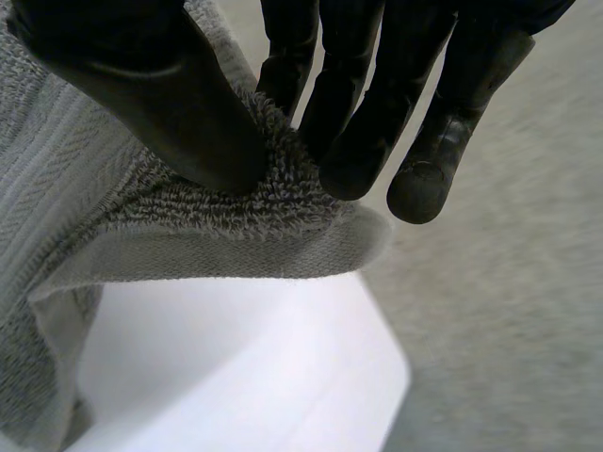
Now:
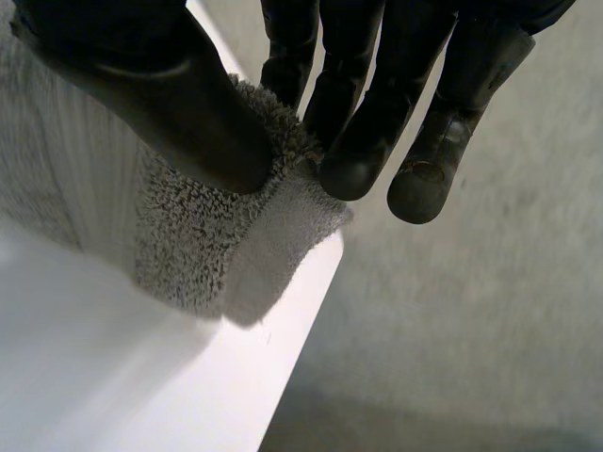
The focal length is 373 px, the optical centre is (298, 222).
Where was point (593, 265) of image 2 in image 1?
out of view
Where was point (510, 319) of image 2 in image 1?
out of view
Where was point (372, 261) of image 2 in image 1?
[434, 400]
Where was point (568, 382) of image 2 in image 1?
out of view
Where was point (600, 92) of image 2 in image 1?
out of view
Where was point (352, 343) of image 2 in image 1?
out of view
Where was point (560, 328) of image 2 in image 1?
out of view
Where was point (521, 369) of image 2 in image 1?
out of view
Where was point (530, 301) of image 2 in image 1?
out of view
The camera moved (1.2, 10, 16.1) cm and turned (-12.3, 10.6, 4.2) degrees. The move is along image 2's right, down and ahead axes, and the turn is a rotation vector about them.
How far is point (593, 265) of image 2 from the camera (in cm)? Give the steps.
Match in image 1: out of view, so can't triangulate
Depth by eye ≈ 54.9 cm
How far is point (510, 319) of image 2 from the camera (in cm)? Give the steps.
Match in image 1: out of view, so can't triangulate
Depth by eye ≈ 63.1 cm
